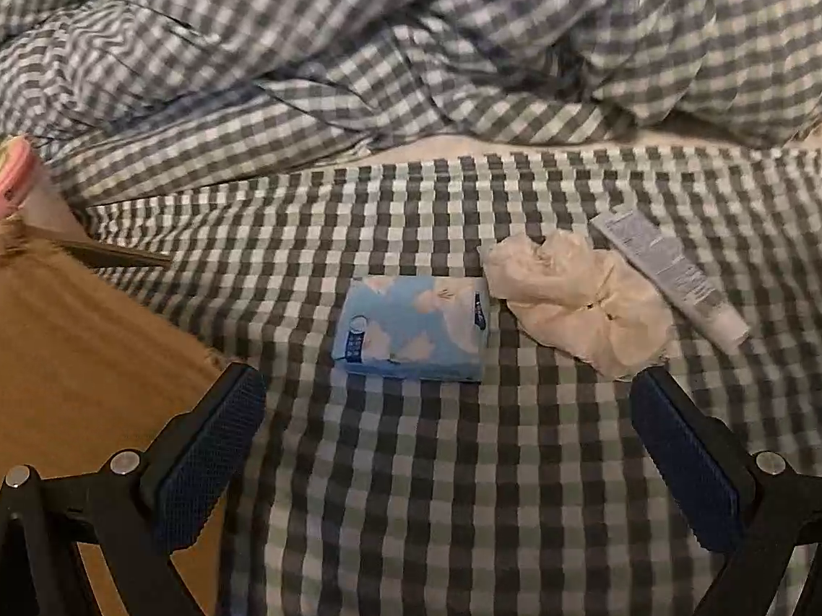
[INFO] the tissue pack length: 7.6 centimetres.
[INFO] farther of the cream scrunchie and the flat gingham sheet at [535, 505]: The cream scrunchie.
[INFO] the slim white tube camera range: 22.1 centimetres.
